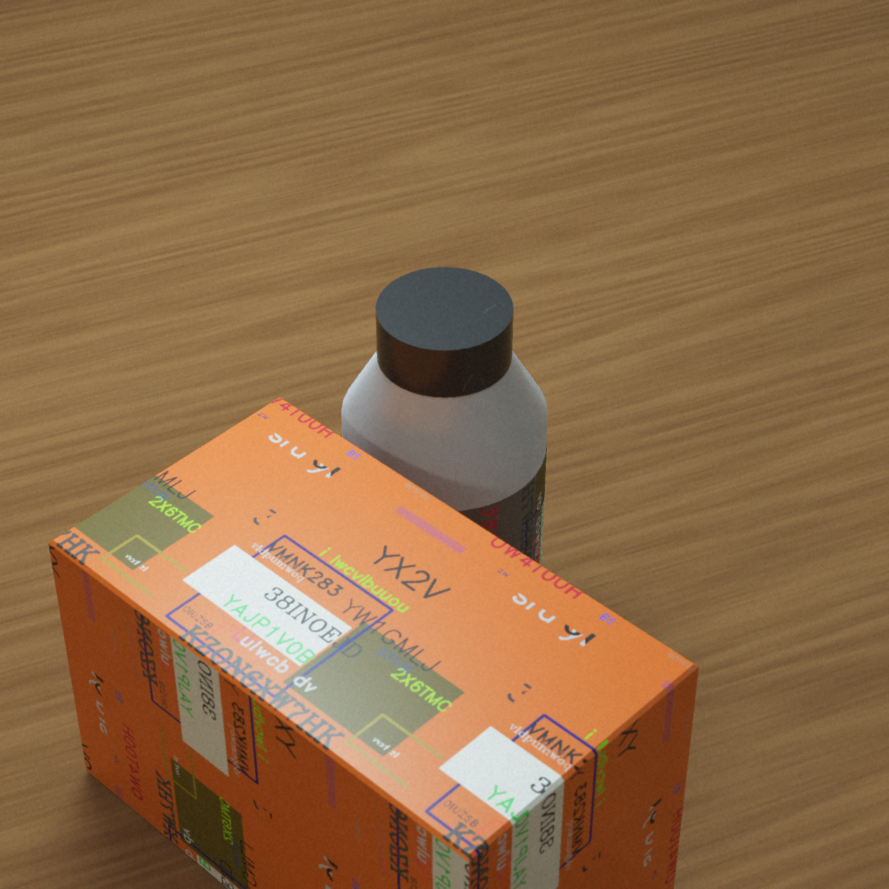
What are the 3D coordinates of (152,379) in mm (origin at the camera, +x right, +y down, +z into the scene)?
(-82, -18, 595)

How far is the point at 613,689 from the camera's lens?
0.407 metres

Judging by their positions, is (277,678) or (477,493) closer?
(277,678)

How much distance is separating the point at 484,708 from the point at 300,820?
4.6 cm

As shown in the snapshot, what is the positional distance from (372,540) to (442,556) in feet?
0.050

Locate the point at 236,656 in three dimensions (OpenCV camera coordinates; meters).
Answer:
(-0.041, 0.041, 0.414)

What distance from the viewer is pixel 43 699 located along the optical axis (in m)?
0.504

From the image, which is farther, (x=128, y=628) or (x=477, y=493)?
(x=477, y=493)

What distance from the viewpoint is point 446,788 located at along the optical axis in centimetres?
38.9

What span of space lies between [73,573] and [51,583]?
9.8cm

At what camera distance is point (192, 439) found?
575 mm

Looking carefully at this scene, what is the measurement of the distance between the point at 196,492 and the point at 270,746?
64 millimetres

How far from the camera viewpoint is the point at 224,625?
420mm

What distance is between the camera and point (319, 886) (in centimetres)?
42.7

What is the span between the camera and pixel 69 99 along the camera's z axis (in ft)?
2.317

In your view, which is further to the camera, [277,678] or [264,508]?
[264,508]

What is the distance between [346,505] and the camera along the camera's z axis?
44.7cm
